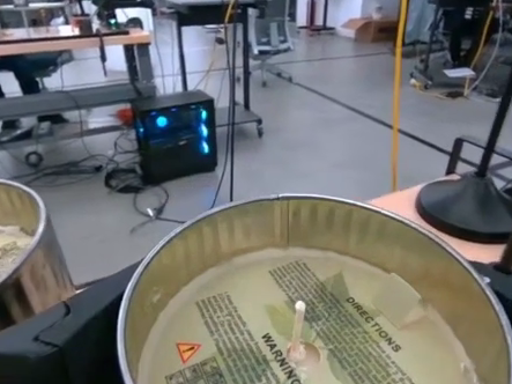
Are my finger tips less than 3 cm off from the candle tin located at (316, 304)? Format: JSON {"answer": true}
